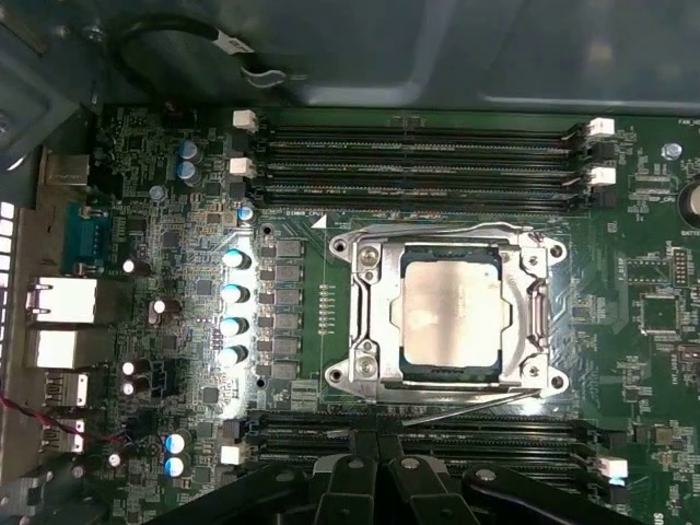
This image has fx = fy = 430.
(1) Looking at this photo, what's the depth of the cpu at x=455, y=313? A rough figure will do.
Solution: 18 centimetres
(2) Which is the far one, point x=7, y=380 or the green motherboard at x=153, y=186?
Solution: The green motherboard at x=153, y=186
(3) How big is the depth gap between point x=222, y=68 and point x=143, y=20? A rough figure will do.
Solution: 3 centimetres
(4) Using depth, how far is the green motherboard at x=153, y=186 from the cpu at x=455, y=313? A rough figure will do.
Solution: 14 centimetres
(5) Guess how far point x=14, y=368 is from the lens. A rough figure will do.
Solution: 16 centimetres
